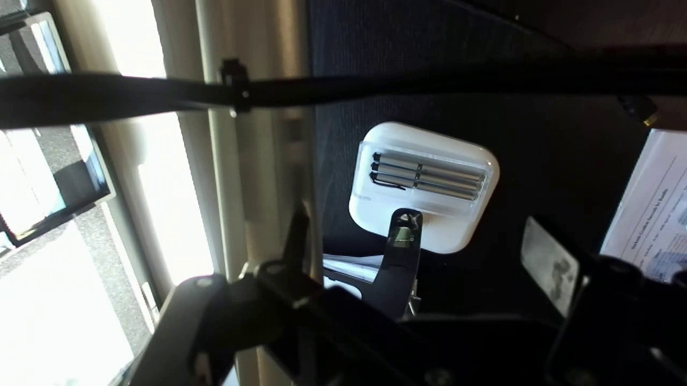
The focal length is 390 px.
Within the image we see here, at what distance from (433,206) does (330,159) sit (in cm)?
15.7

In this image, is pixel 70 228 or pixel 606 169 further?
pixel 70 228

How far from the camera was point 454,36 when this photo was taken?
0.432m

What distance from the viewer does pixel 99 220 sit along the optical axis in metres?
0.592

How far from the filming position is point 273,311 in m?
0.113

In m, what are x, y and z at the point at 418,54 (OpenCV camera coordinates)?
(0.084, -0.161, 0.452)

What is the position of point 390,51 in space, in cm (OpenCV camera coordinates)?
(5.2, -16.7, 45.9)

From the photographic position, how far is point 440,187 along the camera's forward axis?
506 millimetres

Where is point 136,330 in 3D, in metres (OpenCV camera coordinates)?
(-0.385, 0.251, 0.724)

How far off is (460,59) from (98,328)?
0.701 m

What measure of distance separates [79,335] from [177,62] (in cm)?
47.9

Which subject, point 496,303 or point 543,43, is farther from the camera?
point 496,303

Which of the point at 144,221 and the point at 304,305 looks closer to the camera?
the point at 304,305

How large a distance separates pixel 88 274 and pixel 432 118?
56.6cm

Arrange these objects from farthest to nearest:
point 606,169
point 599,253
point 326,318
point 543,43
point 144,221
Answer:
1. point 144,221
2. point 599,253
3. point 606,169
4. point 543,43
5. point 326,318

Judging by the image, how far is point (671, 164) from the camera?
0.434 meters

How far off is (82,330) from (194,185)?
0.313 meters

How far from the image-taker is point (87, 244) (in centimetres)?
59.3

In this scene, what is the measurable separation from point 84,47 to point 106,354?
1.708ft

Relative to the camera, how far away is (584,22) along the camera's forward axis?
392 millimetres

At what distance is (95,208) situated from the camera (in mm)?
581

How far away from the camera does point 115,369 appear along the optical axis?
73.5 cm

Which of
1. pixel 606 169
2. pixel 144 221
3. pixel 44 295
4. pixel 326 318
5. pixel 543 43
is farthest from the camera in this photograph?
pixel 144 221
